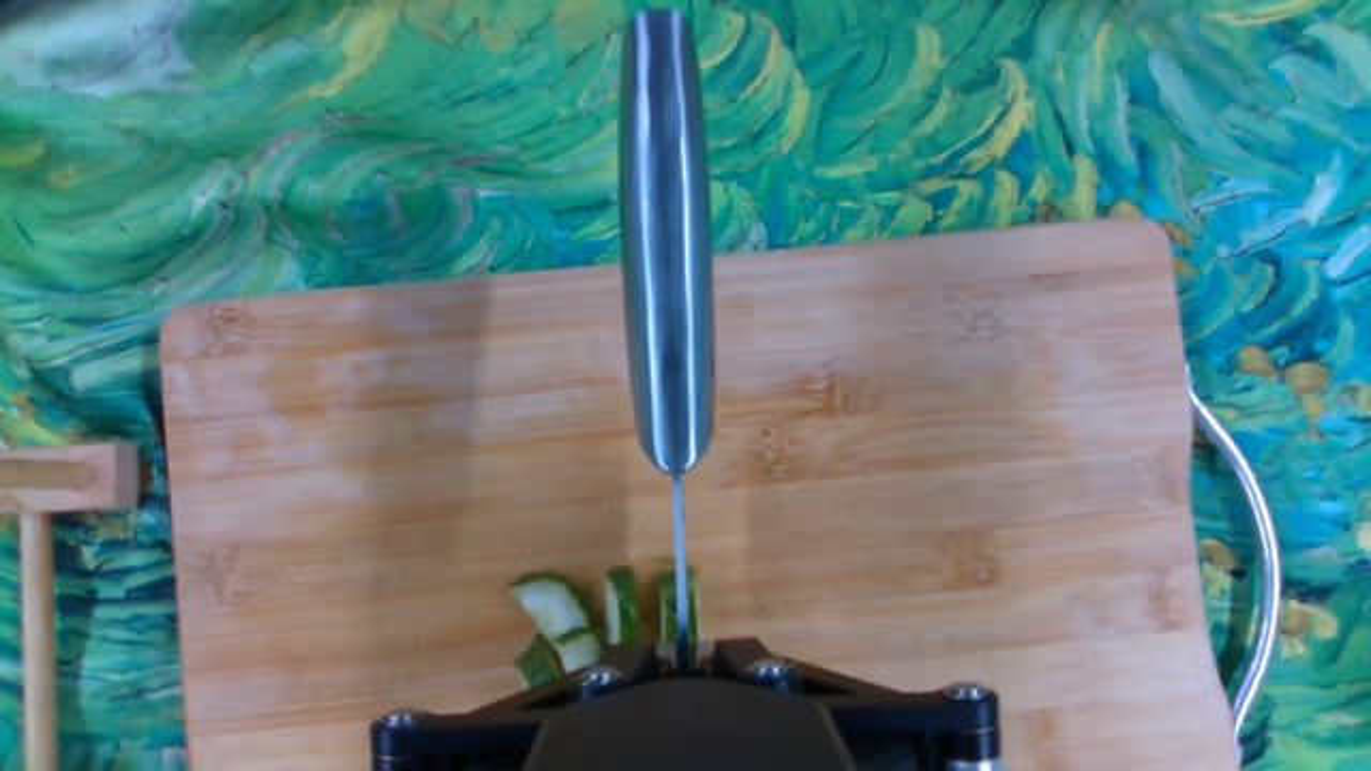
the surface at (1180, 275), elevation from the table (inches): 0.0
